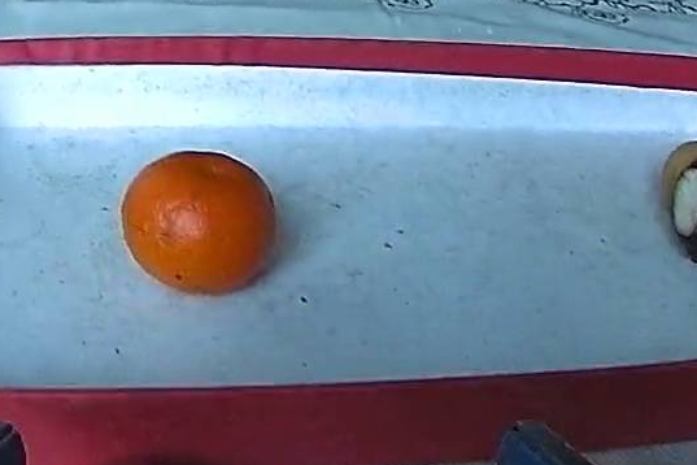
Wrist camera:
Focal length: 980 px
Input: For someone facing the lens head-on, which arm, left or right, could reach the tangerine at (197, 216) without crossing their body?
Output: Right
Input: If the tangerine at (197, 216) must end up exactly halfway across the photo, which way does it travel, left or right?
Output: Right
